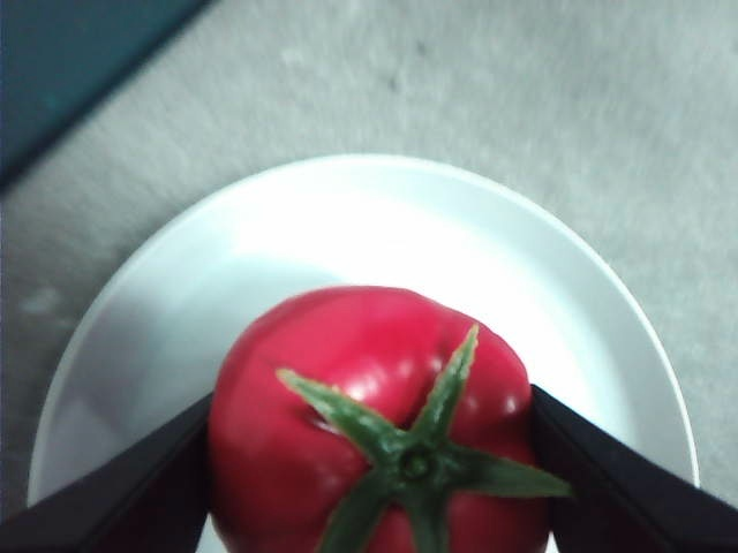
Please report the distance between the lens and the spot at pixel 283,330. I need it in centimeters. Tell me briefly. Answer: Close to 11.0 centimetres.
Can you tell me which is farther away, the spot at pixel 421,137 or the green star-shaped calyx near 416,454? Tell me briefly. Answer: The spot at pixel 421,137 is the more distant one.
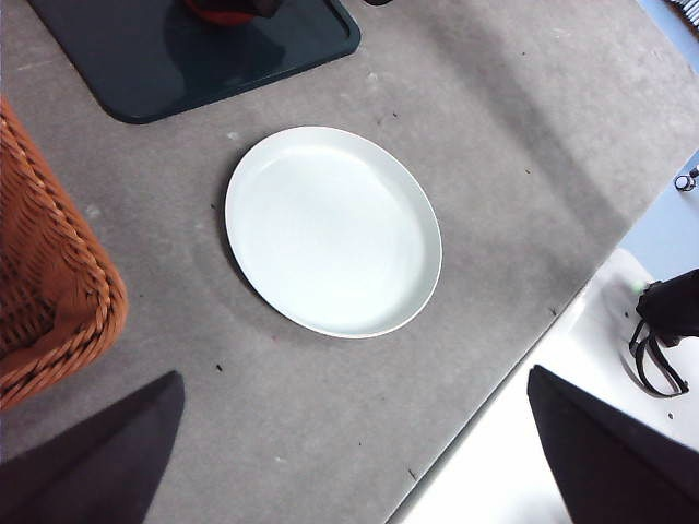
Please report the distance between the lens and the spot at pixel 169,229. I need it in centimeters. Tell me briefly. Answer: Close to 35.9 centimetres.
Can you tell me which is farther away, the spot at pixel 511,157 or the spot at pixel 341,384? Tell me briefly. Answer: The spot at pixel 511,157 is the more distant one.
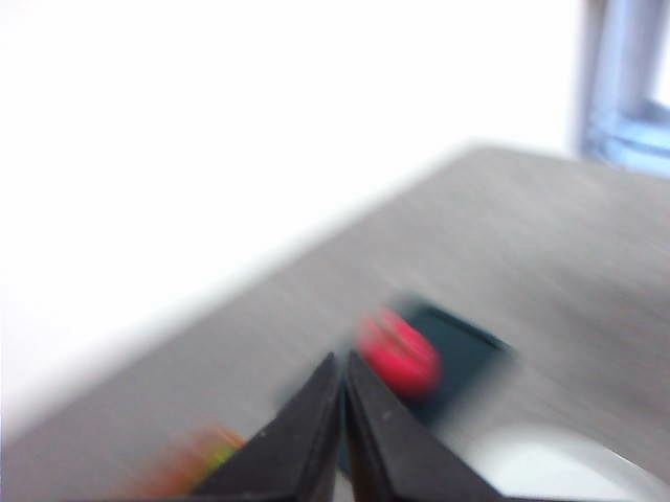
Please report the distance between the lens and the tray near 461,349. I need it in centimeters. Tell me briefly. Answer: Close to 62.7 centimetres.
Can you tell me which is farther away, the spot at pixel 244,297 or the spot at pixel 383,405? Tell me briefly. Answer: The spot at pixel 244,297 is the more distant one.
